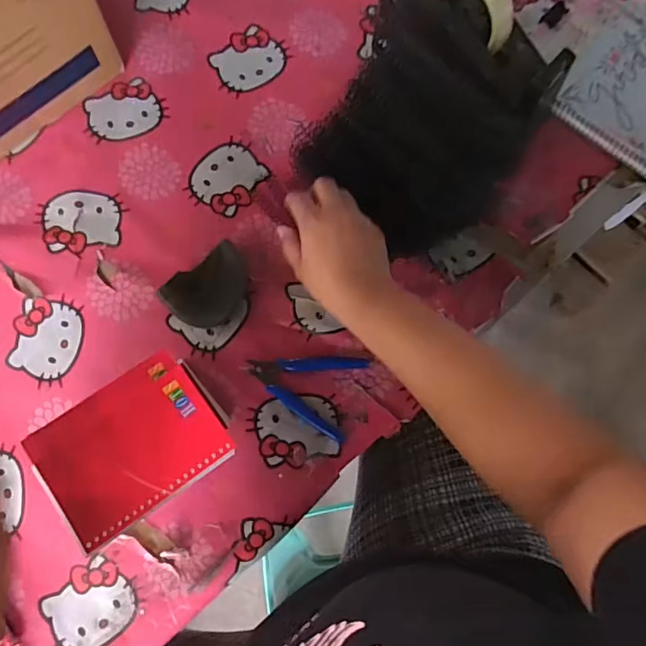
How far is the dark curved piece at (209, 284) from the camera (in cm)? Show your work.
Edge pixels: (170, 311), (245, 258)
True size across the line of sight: about 9.4 cm
Apparent size = sqrt((245 - 170)^2 + (311 - 258)^2) = 92 px
Focal length: about 510 px
Distance from the camera = focal length * true size / apparent size = 510 * 9.4 / 92 = 52.1 cm
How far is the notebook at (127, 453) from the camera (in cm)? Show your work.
Edge pixels: (54, 499), (211, 399)
True size across the line of sight: about 14.5 cm
Apparent size = sqrt((211 - 54)^2 + (499 - 399)^2) = 186 px
Distance from the camera = focal length * true size / apparent size = 510 * 14.5 / 186 = 39.8 cm
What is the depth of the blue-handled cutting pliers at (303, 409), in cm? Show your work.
Edge pixels: (249, 364), (370, 364)
True size across the line of sight: about 12.2 cm
Apparent size = 370 - 249 = 121 px
Distance from the camera = focal length * true size / apparent size = 510 * 12.2 / 121 = 51.4 cm
